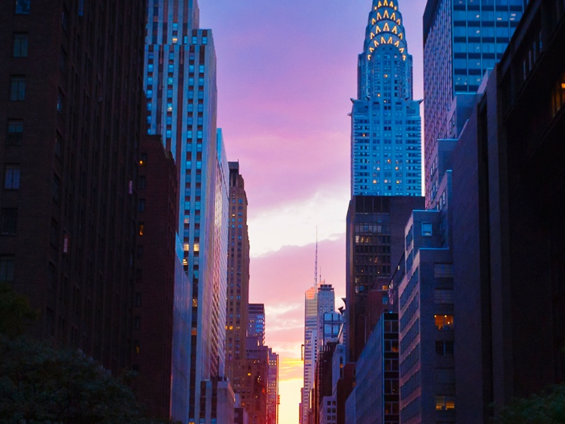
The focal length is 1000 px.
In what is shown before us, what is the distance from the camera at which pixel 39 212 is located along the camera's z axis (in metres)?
64.2

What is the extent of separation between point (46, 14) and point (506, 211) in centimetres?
3488

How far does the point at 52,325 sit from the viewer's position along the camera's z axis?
219ft

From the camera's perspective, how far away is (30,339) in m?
42.2

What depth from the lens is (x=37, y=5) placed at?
222ft

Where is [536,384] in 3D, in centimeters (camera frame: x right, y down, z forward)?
(1782, 1207, 6974)

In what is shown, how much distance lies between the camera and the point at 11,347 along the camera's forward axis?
36288mm

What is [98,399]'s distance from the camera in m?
34.8

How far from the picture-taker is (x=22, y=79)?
6654 cm

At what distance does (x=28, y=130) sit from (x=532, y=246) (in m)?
35.9

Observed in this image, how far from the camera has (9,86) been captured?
66.4 meters

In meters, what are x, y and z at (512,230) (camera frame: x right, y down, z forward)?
(16.54, 1.32, 71.96)

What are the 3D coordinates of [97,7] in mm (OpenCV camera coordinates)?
(-14657, -16195, 80495)

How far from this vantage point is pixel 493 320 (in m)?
76.5
